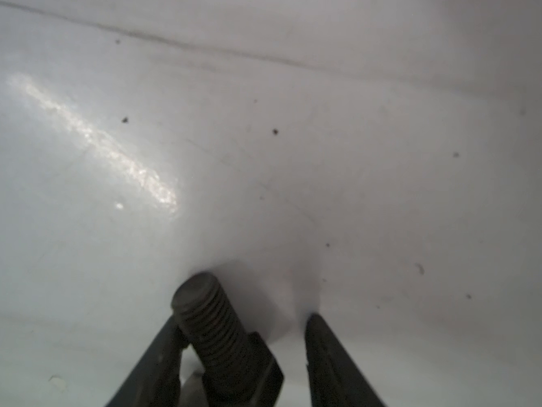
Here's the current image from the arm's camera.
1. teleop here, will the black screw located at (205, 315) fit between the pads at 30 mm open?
Yes
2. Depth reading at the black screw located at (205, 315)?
79 mm
